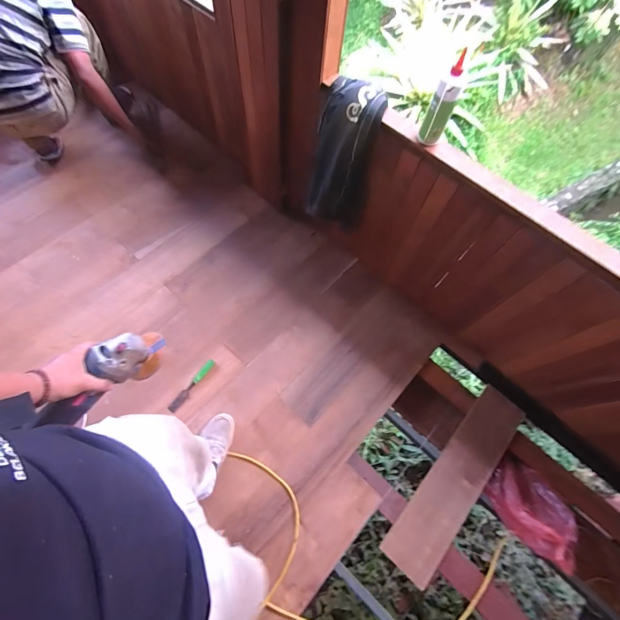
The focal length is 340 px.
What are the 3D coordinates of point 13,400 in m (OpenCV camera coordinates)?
(-0.354, 0.108, 0.402)

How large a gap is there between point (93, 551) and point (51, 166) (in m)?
2.059

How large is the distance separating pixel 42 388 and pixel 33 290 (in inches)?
48.26

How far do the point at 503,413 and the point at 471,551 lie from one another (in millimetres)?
1139

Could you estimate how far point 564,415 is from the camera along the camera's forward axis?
1.288 m

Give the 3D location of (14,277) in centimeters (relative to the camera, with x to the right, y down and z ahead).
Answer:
(-131.1, -14.4, 149.5)

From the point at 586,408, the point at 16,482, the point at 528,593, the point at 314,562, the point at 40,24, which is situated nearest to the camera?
the point at 16,482

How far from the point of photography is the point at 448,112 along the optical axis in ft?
2.971

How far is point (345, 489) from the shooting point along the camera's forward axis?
3.821 ft

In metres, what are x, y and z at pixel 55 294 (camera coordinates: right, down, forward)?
(-1.100, -0.066, 1.454)

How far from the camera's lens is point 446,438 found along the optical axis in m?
1.285

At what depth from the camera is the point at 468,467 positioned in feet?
4.014

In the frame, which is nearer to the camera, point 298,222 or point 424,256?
point 424,256

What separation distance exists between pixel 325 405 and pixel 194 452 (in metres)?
0.669

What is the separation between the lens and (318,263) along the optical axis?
1.547m

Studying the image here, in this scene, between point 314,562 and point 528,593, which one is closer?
point 314,562

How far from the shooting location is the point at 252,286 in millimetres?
1478

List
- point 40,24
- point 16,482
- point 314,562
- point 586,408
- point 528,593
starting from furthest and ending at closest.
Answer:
1. point 528,593
2. point 40,24
3. point 586,408
4. point 314,562
5. point 16,482

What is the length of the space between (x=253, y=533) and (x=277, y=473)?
0.623 ft

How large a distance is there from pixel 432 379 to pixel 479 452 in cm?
30.9

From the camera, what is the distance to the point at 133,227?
1553mm

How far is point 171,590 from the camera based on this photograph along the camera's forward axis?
1.053ft
